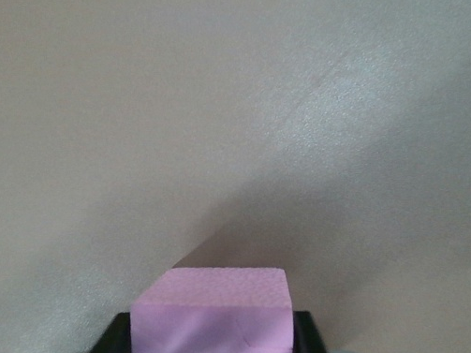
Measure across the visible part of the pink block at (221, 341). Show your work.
Physical span ≈ 6.0 cm
Endpoints: (132, 341), (292, 341)
Apparent span = 292 − 132 = 160 px
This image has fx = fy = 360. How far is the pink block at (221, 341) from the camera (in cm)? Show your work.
Depth = focal length × physical span ÷ apparent span = 360 × 6.0 ÷ 160 = 13.5 cm
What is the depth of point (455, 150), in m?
0.182
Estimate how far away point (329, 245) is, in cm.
18.8
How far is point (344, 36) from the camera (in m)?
0.183
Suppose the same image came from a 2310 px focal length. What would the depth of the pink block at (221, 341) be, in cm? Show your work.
Depth = focal length × physical span ÷ apparent span = 2310 × 6.0 ÷ 160 = 86.6 cm
